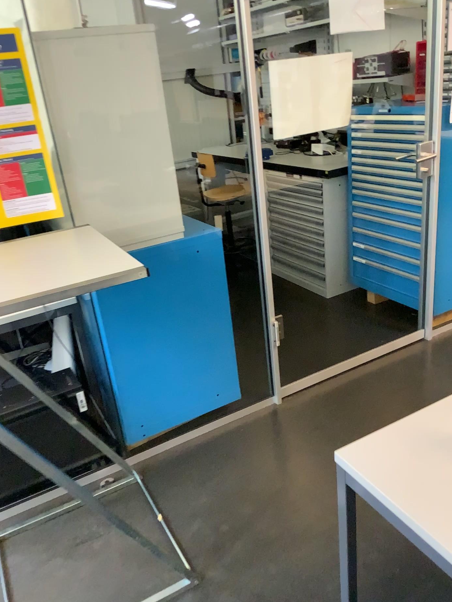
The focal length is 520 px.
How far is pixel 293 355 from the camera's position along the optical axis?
117 inches

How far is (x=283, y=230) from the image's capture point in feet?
12.6

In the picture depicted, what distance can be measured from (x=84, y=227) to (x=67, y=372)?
104 cm

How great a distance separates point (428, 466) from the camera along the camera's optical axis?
106 cm

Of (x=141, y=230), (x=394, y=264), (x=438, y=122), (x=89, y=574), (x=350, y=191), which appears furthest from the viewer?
(x=350, y=191)

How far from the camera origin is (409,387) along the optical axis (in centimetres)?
257

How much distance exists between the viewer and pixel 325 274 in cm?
369

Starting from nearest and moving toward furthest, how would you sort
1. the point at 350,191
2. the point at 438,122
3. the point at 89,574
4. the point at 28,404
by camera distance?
the point at 89,574 < the point at 28,404 < the point at 438,122 < the point at 350,191

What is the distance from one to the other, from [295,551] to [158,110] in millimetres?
1636

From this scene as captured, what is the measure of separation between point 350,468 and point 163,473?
1.26 metres

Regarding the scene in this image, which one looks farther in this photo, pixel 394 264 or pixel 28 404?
pixel 394 264

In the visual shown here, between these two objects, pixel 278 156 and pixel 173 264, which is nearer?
pixel 173 264

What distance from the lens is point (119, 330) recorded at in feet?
7.01

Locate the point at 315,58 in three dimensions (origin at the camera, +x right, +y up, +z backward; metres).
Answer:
(0.37, 1.00, -2.12)

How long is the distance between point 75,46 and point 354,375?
199 centimetres

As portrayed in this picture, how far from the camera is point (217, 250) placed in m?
2.27

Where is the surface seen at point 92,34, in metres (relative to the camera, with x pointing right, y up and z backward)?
(-0.45, 0.91, -1.75)

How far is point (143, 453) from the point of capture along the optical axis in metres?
2.31

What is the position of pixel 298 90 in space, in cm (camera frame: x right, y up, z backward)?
(30, 87, -214)

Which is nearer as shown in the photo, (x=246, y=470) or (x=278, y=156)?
(x=246, y=470)

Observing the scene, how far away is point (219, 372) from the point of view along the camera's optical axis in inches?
96.4

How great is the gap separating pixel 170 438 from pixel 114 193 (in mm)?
1128

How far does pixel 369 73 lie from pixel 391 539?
296 cm
